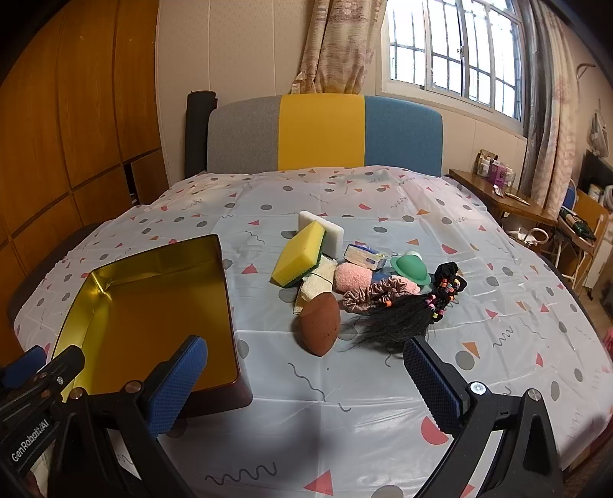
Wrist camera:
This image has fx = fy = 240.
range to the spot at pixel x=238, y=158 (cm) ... 100.6
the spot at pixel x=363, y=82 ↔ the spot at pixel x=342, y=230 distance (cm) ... 97.4
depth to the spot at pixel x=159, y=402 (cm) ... 6.1
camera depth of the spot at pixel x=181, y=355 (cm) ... 8.6
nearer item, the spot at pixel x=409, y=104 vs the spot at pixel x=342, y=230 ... spot at pixel x=342, y=230
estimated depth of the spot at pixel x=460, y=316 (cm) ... 29.9
